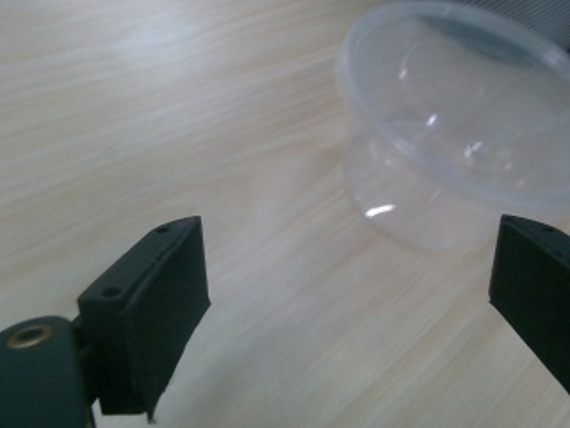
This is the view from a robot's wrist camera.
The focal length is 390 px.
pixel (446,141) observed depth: 230 mm
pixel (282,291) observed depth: 168 mm
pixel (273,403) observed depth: 144 mm
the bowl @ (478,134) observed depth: 237 mm
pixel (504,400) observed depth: 154 mm
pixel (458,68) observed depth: 271 mm
